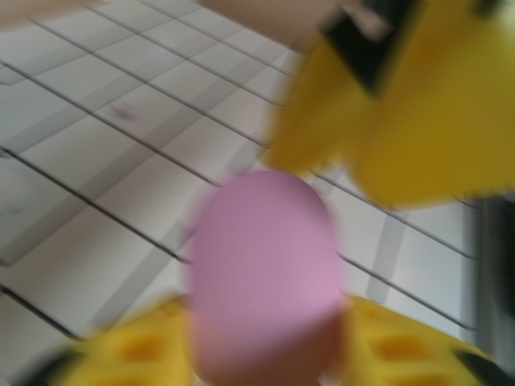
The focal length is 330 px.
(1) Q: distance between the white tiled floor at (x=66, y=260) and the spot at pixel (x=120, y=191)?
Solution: 8.8 centimeters
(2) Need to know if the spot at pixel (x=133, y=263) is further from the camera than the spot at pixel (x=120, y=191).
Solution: No
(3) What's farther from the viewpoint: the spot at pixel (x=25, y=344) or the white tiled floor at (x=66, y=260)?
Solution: The white tiled floor at (x=66, y=260)
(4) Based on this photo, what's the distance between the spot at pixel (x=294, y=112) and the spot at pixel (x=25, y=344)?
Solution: 25.6 centimeters
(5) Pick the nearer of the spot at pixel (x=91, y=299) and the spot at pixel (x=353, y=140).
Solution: The spot at pixel (x=353, y=140)
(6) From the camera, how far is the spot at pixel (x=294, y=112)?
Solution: 13.6 centimeters
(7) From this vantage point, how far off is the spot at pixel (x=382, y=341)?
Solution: 7.0 centimeters
